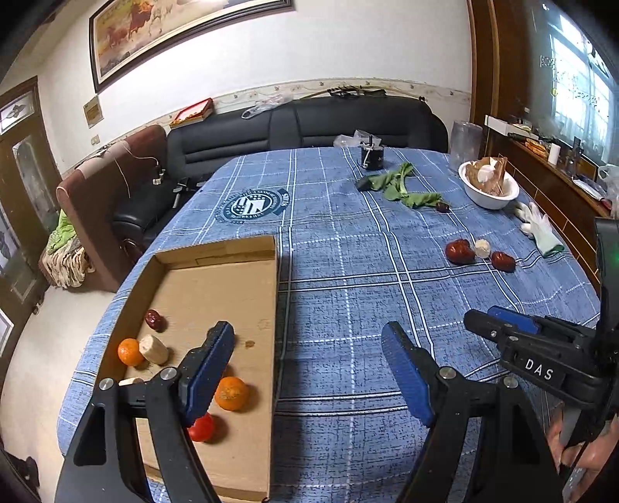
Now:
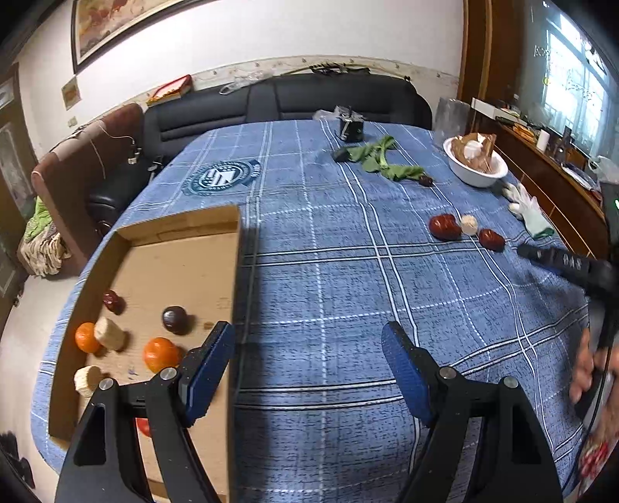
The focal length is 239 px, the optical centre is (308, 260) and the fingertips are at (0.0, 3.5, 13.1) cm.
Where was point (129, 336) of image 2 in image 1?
[172, 352]
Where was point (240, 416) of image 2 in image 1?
[279, 422]
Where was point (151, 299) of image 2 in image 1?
[192, 319]
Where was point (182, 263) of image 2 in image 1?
[222, 287]
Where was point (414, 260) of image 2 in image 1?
[432, 284]
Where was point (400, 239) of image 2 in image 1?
[419, 265]
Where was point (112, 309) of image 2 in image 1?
[154, 327]
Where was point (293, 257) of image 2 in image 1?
[324, 284]
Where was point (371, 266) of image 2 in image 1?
[393, 290]
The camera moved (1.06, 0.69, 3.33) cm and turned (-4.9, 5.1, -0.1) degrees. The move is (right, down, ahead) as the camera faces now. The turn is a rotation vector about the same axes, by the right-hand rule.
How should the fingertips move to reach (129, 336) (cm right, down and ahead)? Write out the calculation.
Same point in image 1: (172, 352)
Lens distortion: too large to triangulate
Depth by eye ≈ 18.7 cm
Right of the camera ≈ -18.7 cm
Down from the camera ≈ 7.9 cm
From the fingertips = (right, down, depth) − fingertips = (-18.7, 7.9, 18.7) − (0.0, 3.5, 13.1) = (-18.7, 4.4, 5.6) cm
Between the fingers? no
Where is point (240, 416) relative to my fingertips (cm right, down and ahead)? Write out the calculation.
Same point in image 1: (279, 422)
Lens distortion: noticeable, but triangulation still works here
Without the rotation = (279, 422) rotated by (4.9, -5.1, 0.1) degrees = (259, 396)
Shift in y = 396 − 416 = -20 px
Pixels from centre = 396 − 260 = 136 px
Depth = (focal length × move down − pixels from centre × move ahead) ÷ shift = (239 × 0.69 − 136 × 3.33) ÷ (-20) = (164.91 − 452.88) ÷ (-20) = -287.97 ÷ (-20) = 14.4 cm
Right of the camera ≈ -5.0 cm
Down from the camera ≈ 11.6 cm
From the fingertips = (right, down, depth) − fingertips = (-5.0, 11.6, 14.4) − (0.0, 3.5, 13.1) = (-5.0, 8.1, 1.3) cm
Between the fingers? no
